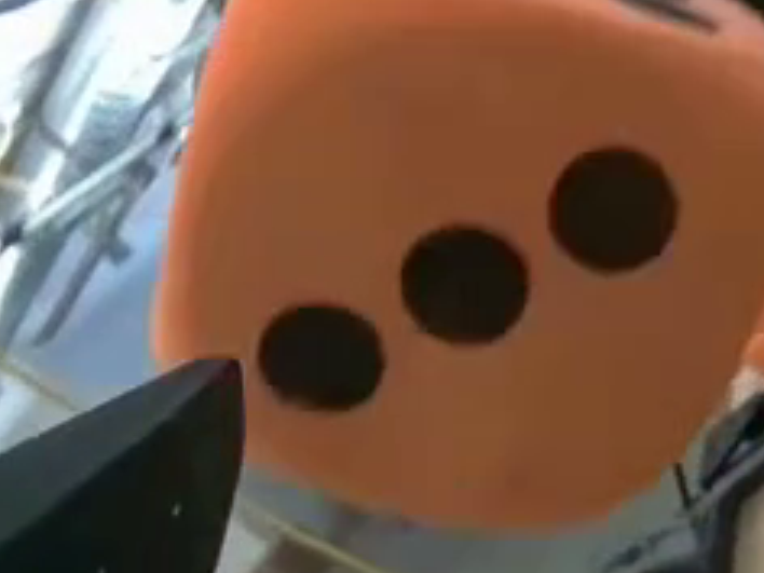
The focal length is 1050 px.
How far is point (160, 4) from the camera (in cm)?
452.0
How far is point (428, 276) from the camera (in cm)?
13.6
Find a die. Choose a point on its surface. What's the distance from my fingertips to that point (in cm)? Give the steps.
Where the fingertips would meet: pixel (610, 385), depth ≈ 11.0 cm
Die: pixel (477, 208), depth ≈ 13.3 cm
Ahead = object depth - fingertip depth = 13.3 - 11.0 = 2.3 cm
Right of the fingertips ≈ -1.5 cm
Down from the fingertips ≈ -1.8 cm
Distance = √(ahead² + right² + down²) = √(2.3² + (-1.5)² + (-1.8)²) = 3.3 cm
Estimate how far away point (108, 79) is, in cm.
442.9
